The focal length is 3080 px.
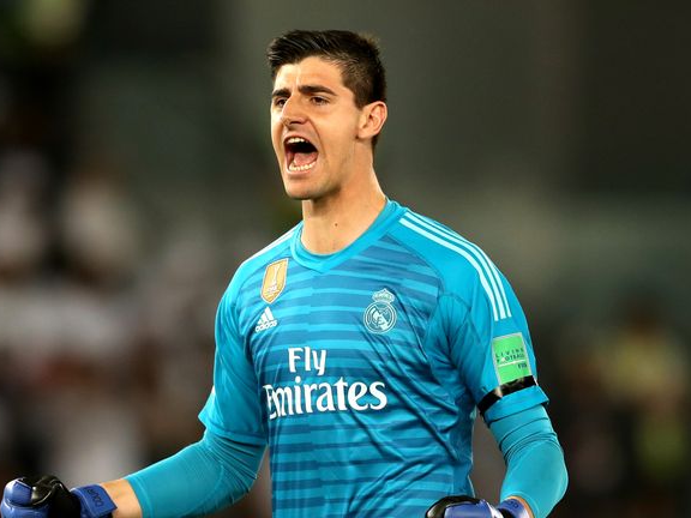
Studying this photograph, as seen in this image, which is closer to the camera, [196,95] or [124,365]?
[124,365]

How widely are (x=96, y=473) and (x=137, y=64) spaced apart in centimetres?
812

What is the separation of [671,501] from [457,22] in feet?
27.5

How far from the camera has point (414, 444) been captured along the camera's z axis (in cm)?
829

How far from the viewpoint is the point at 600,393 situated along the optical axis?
24.2m

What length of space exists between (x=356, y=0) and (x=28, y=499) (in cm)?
2205

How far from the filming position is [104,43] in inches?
1067

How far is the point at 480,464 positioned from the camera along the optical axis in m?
22.7

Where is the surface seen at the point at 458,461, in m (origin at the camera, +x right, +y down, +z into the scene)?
(0.31, 0.55, 8.42)

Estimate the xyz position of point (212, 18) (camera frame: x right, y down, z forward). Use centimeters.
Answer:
(-125, -228, 2908)

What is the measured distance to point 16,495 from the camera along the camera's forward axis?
8.42 m

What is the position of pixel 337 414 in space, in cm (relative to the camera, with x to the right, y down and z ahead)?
(-2, 42, 838)

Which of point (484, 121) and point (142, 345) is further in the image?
point (484, 121)

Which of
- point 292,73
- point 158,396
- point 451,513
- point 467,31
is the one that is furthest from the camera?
point 467,31

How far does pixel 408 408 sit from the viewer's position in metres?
8.31

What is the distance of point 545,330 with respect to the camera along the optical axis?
93.9ft

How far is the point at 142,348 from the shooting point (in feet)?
67.5

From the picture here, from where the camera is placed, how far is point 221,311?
918 cm

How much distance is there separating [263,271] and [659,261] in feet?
73.6

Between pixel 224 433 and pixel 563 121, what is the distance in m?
22.6

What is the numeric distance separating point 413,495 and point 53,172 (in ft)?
47.7

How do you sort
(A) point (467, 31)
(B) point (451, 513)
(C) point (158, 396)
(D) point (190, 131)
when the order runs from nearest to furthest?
(B) point (451, 513) → (C) point (158, 396) → (D) point (190, 131) → (A) point (467, 31)

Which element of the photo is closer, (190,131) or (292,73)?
(292,73)
